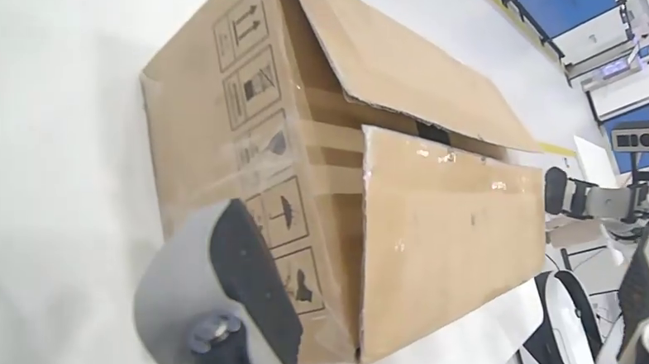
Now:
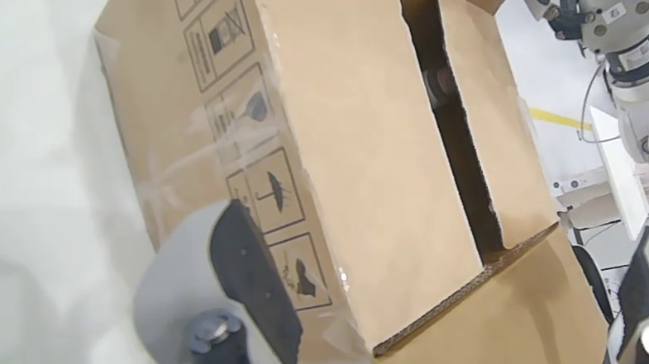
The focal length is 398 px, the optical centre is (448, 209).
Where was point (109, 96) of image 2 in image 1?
[139, 128]
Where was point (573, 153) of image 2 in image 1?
hidden
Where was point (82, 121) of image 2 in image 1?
[116, 150]
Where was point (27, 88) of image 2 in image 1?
[71, 121]
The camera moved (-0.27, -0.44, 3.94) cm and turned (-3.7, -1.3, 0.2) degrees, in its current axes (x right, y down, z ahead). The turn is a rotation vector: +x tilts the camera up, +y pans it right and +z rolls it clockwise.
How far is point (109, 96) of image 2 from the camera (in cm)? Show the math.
Same point in image 1: (139, 128)
Lens distortion: too large to triangulate
Estimated depth ≈ 25.0 cm
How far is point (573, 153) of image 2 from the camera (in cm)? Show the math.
Same point in image 1: hidden, so can't triangulate
Estimated depth ≈ 377.3 cm
